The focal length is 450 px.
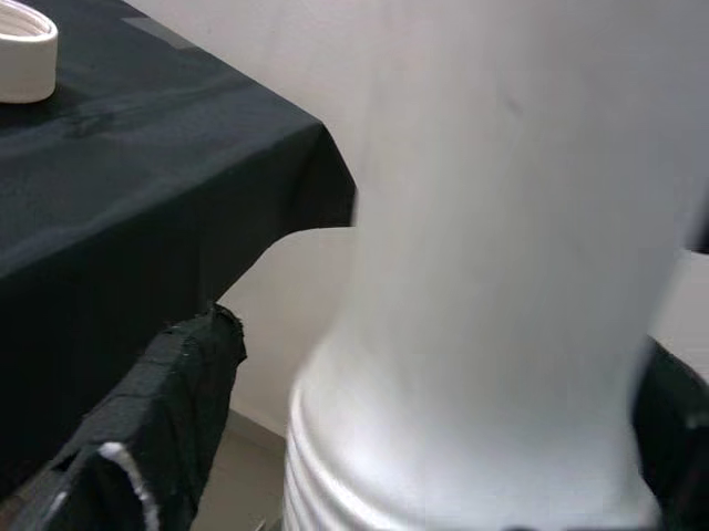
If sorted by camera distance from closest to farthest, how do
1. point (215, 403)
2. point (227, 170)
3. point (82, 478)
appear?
1. point (82, 478)
2. point (215, 403)
3. point (227, 170)

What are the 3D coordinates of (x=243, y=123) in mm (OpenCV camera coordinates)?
(-95, -119, 372)

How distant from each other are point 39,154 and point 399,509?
0.865ft

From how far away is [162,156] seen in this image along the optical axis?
28.6 cm

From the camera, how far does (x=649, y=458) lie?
0.07 meters

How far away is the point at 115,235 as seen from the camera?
22.9cm

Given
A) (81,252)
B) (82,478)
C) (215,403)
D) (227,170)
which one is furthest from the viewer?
(227,170)

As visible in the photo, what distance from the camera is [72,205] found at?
0.22m

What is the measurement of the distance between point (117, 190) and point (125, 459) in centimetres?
22.0

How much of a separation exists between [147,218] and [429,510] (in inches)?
8.93

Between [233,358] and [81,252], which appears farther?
[81,252]

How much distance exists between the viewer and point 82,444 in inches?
2.42

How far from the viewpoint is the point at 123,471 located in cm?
6.2

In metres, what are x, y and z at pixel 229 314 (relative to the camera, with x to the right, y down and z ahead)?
(-0.027, 0.010, 0.097)

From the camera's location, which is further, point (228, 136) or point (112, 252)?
point (228, 136)

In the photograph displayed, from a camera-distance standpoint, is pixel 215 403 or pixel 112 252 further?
pixel 112 252

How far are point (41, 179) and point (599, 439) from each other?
0.26 m

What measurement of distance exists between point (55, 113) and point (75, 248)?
0.12m

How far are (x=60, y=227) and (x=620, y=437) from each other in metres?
0.23

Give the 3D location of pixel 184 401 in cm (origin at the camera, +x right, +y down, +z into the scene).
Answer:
(-2.9, 2.2, 7.5)

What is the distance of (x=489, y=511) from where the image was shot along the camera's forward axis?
0.238 ft

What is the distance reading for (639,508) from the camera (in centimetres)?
7.5

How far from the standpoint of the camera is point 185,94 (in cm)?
36.6
